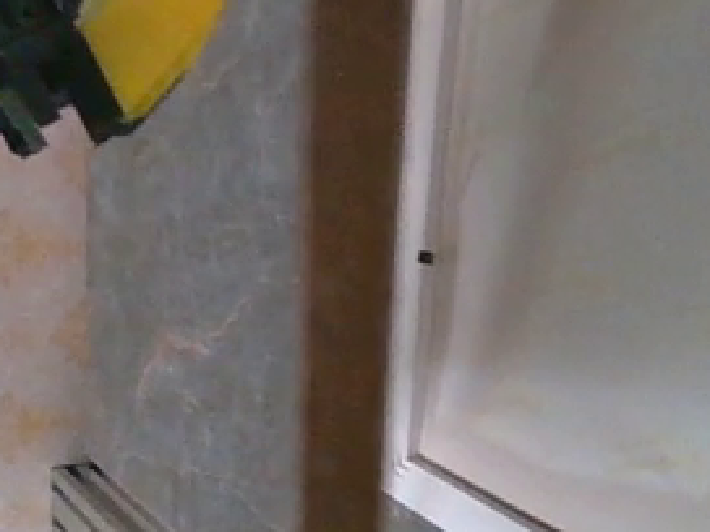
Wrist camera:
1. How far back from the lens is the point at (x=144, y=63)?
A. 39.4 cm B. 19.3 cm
A
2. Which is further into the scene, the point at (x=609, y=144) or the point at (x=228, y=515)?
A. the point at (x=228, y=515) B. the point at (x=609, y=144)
A
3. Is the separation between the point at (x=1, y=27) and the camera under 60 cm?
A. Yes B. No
A
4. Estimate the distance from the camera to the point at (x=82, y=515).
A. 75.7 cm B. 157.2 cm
A
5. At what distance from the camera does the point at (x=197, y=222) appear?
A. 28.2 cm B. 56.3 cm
B
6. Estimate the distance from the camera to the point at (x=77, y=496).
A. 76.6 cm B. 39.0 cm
A
